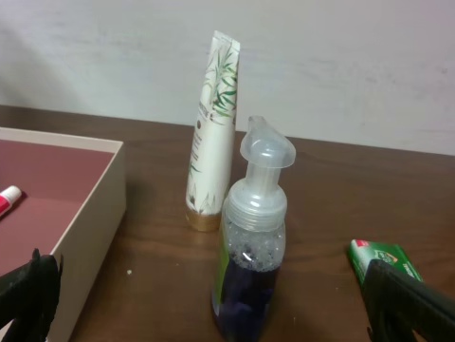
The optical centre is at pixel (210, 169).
Output the position of the green soap pack relative to the camera: x, y, z in cm, axes x forward, y left, z up. (31.9, -16.3, -8.5)
Measured from the camera, what are the coordinates of the white Pantene tube along x forward, y left, z up? Please use cm. (29.2, -0.6, 4.8)
